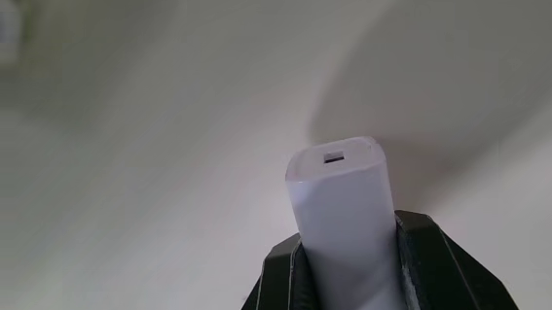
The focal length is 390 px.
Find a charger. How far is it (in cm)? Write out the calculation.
Location: (346, 224)
Edges: (308, 257), (394, 237)
Apparent span = √((394 - 308)² + (257 - 237)²) = 88 px
Actual span ≈ 1.9 cm
Distance = focal length × actual span / apparent span = 390 × 1.9 / 88 = 8.4 cm
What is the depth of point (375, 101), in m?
0.10
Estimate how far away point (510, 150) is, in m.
0.10
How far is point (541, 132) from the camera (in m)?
0.10
